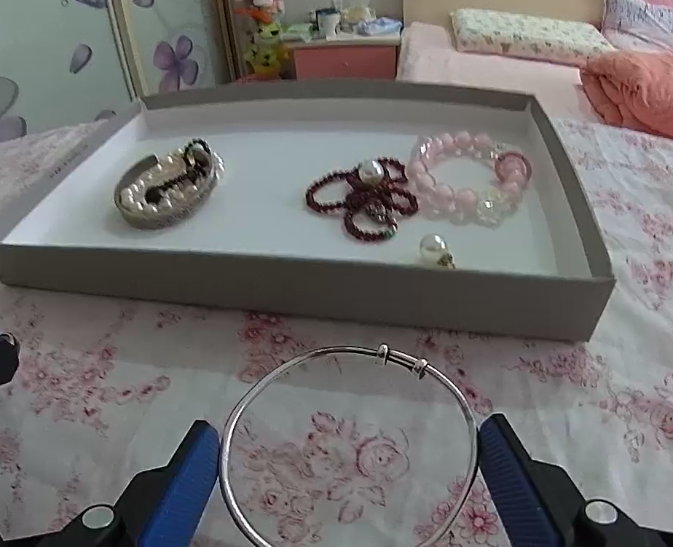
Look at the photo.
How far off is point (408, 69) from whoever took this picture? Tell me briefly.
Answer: 1.38 m from the camera.
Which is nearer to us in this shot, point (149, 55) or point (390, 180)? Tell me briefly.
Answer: Point (390, 180) is closer.
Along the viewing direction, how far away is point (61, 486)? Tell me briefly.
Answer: Its depth is about 0.13 m.
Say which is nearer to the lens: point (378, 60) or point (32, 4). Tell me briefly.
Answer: The closer one is point (32, 4).
